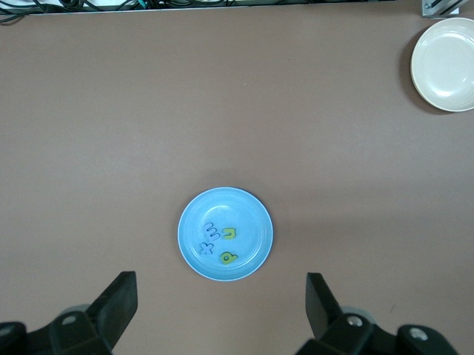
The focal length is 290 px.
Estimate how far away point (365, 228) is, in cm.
63.8
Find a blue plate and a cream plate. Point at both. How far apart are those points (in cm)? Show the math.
Blue plate: at (252, 214), depth ≈ 62.2 cm
Cream plate: at (446, 64), depth ≈ 63.2 cm
Difference across the image ≈ 54.4 cm
Depth difference = 63.2 - 62.2 = 1.0 cm
Straight-line distance = √(difference across the image² + depth difference²) = √(54.4² + 1.0²) = 54.4 cm
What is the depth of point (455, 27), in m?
0.625
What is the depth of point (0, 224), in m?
0.610
